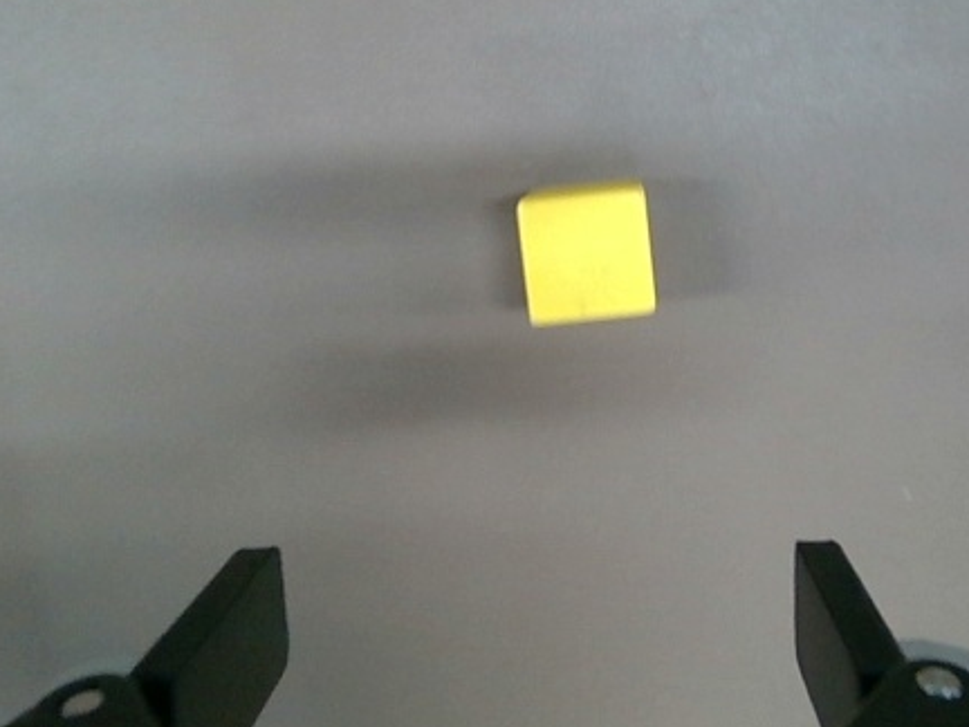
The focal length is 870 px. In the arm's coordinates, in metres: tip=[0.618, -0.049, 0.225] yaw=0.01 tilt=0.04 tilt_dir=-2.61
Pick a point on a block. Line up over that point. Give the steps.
Block: at (586, 256)
Spot straight below the gripper: (587, 307)
Offset right in the picture: about 0.001 m
Offset up in the picture: about 0.031 m
Picture right, in the arm's axes = (cos(yaw), sin(yaw)) = (cos(0.01), sin(0.01)) = (1.000, 0.010)
Picture up, in the arm's axes = (-sin(yaw), cos(yaw)) = (-0.010, 1.000)
Move = offset right * picture right + offset up * picture up = 0.001 * (1.000, 0.010) + 0.031 * (-0.010, 1.000) = (0.001, 0.031) m
Target = tip + move = (0.618, -0.049) + (0.001, 0.031) = (0.619, -0.018) m
Distance to move = sqrt(0.001^2 + 0.031^2) = 0.031 m
Lined up before the move (within 0.02 m)? 0.031 >= 0.02, so no
